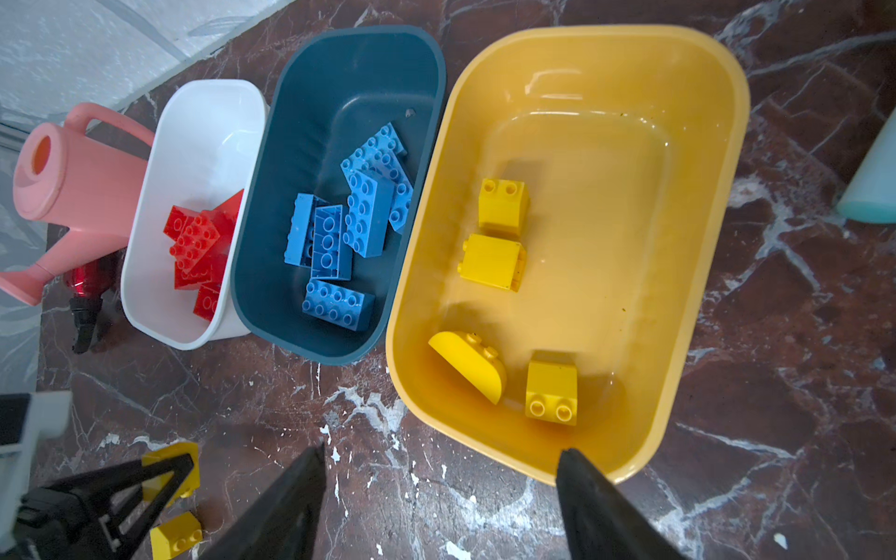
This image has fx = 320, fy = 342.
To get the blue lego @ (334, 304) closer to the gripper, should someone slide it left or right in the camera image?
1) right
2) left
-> 1
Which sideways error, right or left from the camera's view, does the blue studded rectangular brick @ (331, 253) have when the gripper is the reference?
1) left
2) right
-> 1
